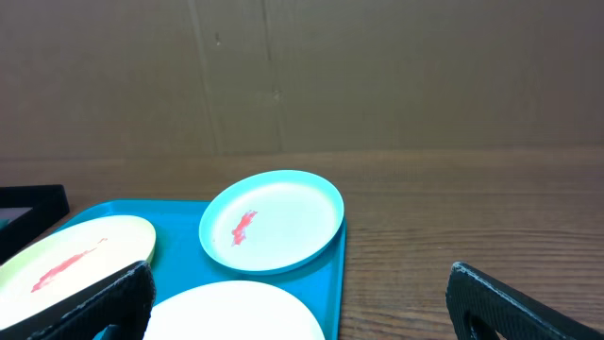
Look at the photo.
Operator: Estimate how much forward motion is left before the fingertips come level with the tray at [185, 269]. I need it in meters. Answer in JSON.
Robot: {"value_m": 0.204}
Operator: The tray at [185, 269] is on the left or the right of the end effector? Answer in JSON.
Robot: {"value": "left"}
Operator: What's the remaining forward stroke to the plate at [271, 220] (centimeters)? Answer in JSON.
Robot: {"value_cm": 27.1}
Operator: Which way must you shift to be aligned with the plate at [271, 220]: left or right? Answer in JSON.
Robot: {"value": "left"}
